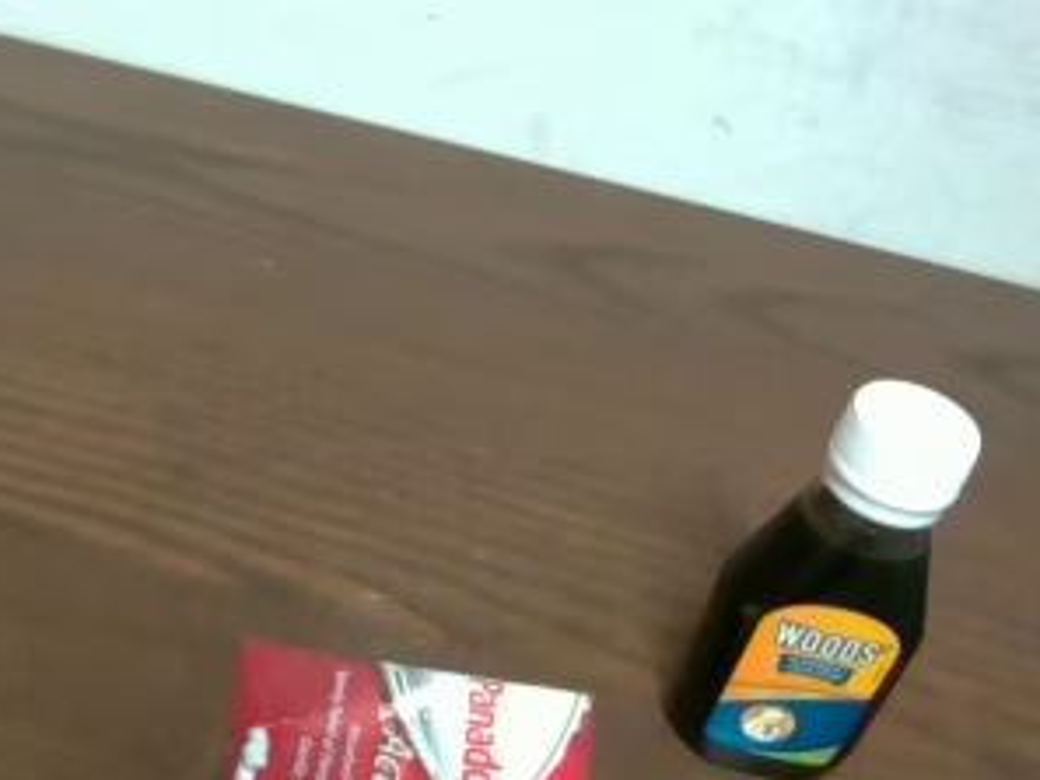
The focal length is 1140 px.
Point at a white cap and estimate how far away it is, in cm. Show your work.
Location: (908, 435)
Opposite edges: (839, 424), (961, 485)
Apparent size = √((961 - 839)² + (485 - 424)²) = 136 px
Actual size ≈ 2.9 cm
Distance = focal length · actual size / apparent size = 1140 · 2.9 / 136 = 24.3 cm
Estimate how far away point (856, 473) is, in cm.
25.4
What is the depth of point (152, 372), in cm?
40.2
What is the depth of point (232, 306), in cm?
44.3
